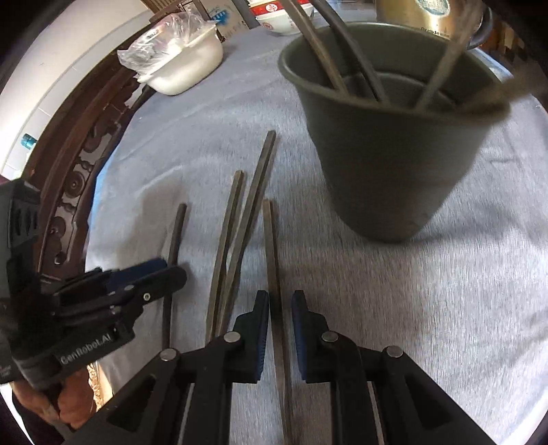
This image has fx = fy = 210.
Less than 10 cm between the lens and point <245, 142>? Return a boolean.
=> false
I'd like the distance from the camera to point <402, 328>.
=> 10.1 cm
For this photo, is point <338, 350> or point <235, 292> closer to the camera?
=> point <338, 350>
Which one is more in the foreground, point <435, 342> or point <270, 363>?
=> point <435, 342>
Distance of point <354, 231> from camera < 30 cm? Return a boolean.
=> true
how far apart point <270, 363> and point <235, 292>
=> 5.5 cm
